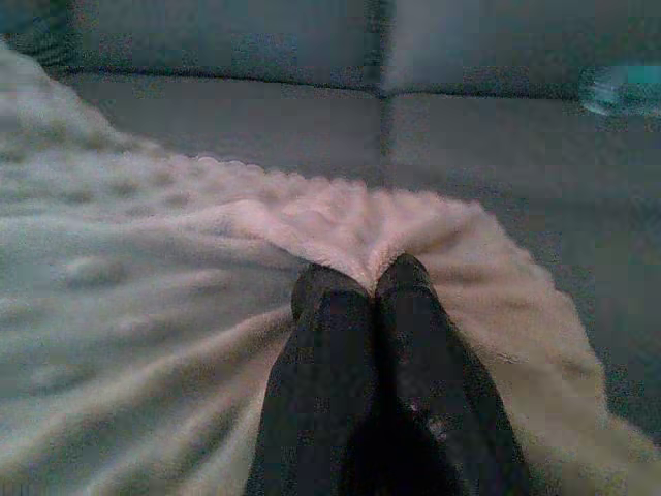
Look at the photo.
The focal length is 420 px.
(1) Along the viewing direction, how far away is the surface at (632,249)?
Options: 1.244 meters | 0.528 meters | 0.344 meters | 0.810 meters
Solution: 0.344 meters
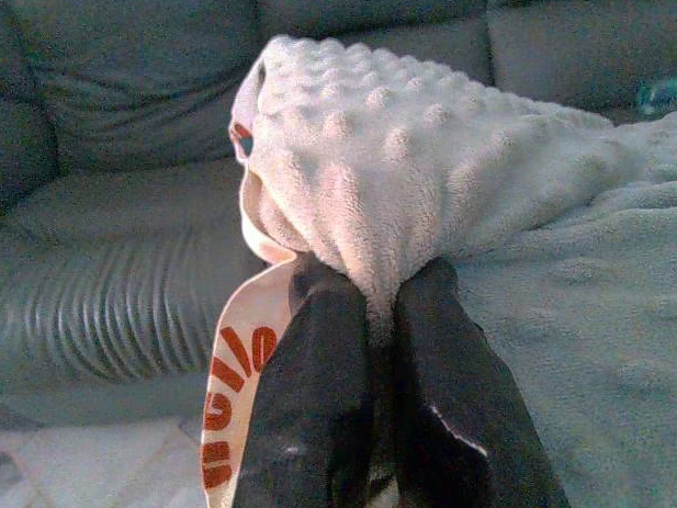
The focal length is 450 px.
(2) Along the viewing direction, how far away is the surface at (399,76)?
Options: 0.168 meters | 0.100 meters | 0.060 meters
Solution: 0.168 meters
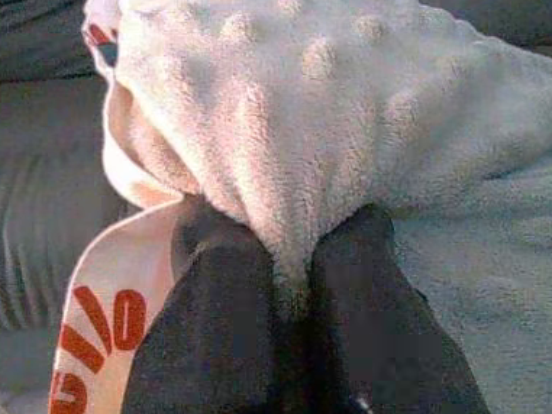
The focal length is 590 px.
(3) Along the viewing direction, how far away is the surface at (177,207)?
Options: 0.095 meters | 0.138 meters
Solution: 0.095 meters
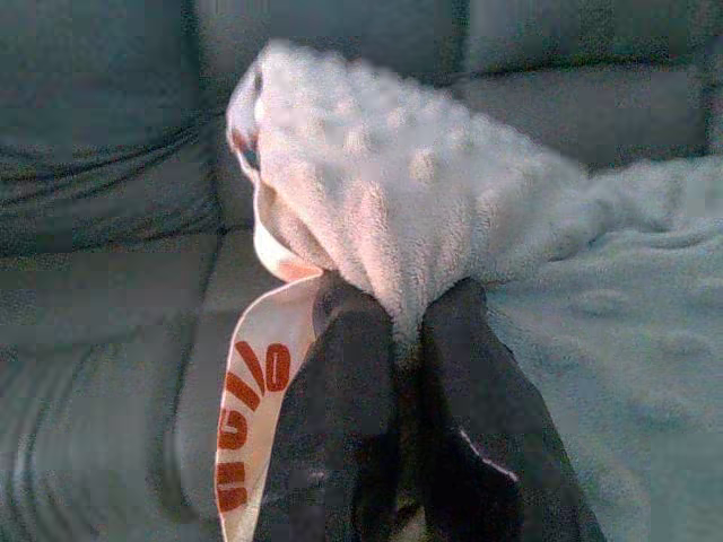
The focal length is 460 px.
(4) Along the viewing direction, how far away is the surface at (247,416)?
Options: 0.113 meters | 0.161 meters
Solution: 0.113 meters
